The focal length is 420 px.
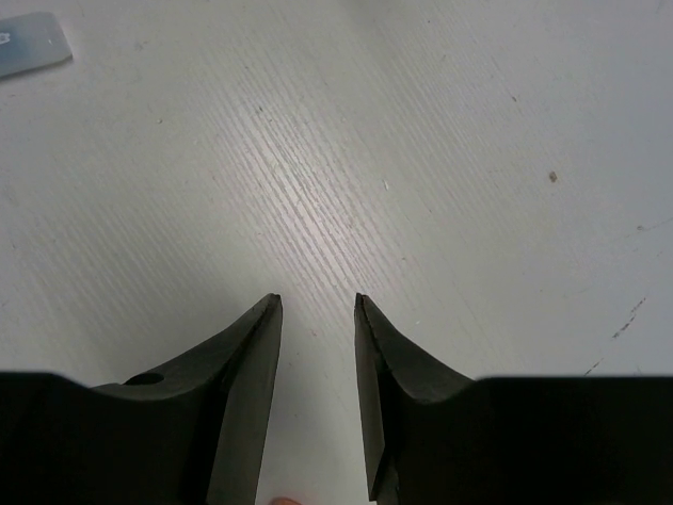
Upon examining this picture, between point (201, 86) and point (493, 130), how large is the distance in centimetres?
17.5

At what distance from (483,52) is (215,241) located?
20.0cm

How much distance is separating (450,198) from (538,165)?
2.55 inches

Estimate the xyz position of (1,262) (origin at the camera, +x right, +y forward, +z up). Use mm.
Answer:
(-168, 206, -5)

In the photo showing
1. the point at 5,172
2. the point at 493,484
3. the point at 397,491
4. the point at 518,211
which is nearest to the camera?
the point at 493,484

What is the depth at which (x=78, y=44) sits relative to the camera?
0.216 meters

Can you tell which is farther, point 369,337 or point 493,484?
point 369,337

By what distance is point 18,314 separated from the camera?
207 mm

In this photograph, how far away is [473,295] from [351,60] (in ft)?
0.517

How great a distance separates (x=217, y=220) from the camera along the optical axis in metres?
0.227

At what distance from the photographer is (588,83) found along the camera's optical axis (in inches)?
10.80

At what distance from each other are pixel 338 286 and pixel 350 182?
0.060 metres

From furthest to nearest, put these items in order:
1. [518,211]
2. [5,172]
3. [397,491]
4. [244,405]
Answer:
[518,211] > [5,172] > [244,405] > [397,491]

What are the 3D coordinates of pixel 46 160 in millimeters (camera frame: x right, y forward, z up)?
(-149, 212, 47)

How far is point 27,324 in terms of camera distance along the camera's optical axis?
0.680ft

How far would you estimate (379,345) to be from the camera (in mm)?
98

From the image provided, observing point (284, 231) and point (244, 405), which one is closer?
point (244, 405)

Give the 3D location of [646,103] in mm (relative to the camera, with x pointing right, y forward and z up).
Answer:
(211, 283, 101)

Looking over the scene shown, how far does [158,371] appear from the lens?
0.083 meters

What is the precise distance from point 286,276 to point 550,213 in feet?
0.566

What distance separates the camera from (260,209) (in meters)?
0.231

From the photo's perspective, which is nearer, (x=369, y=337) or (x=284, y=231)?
(x=369, y=337)

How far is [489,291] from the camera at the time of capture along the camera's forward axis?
25.6 centimetres
